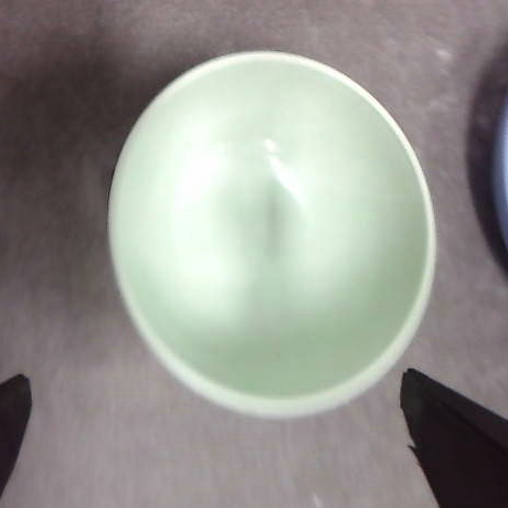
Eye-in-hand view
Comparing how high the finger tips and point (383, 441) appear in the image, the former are higher.
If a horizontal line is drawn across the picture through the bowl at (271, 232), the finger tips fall below it.
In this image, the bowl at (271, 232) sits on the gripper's right.
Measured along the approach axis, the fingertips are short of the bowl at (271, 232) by 0.136 metres.
